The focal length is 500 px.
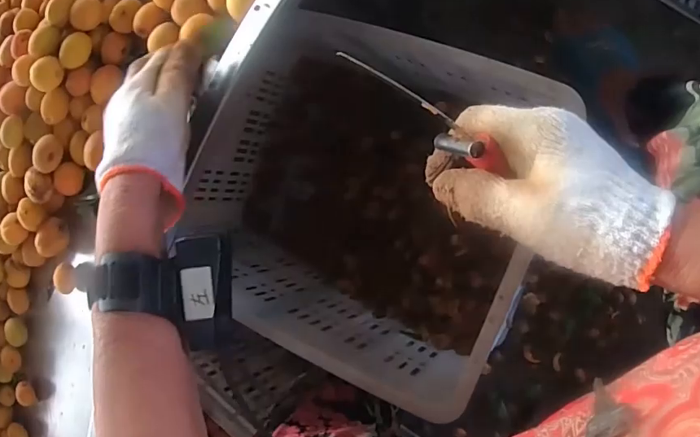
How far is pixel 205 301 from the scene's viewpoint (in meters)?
0.294

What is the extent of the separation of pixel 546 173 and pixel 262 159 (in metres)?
0.730

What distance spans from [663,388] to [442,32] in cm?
71.6

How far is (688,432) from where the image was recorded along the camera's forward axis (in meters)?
0.147

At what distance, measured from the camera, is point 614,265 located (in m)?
0.204

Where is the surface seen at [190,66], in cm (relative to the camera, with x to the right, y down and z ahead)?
(-12.2, -11.0, 34.5)

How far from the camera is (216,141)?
0.801 m

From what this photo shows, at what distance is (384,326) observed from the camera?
66.7 cm

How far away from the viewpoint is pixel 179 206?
0.337m

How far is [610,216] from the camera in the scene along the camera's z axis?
0.655 feet

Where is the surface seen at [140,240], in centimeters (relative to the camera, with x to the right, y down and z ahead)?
(-13.3, 1.2, 29.4)

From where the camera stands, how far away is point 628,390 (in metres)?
0.196

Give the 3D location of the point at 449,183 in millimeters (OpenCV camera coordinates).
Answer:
(51, -18, 254)

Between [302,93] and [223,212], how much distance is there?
248 mm

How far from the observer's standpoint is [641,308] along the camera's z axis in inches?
24.12
